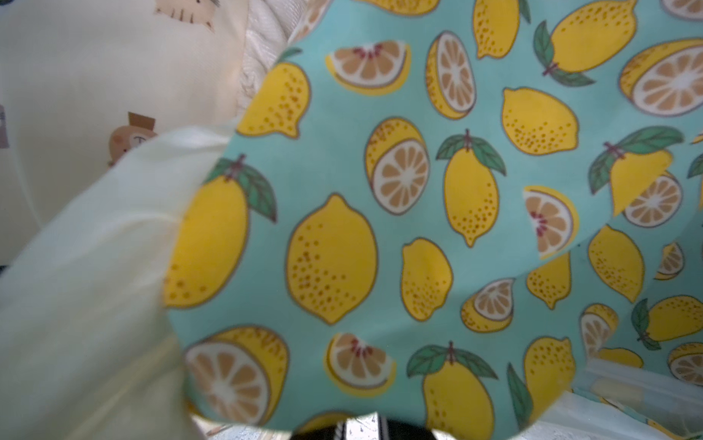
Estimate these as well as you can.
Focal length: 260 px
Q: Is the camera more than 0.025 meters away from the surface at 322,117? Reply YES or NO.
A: YES
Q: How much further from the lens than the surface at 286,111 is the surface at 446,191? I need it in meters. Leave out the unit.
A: 0.021
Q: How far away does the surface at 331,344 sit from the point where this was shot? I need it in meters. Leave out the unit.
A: 0.065
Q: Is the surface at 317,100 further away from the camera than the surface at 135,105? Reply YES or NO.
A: NO
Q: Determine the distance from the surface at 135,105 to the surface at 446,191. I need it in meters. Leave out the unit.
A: 0.165
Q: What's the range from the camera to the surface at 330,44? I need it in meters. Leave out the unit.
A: 0.064
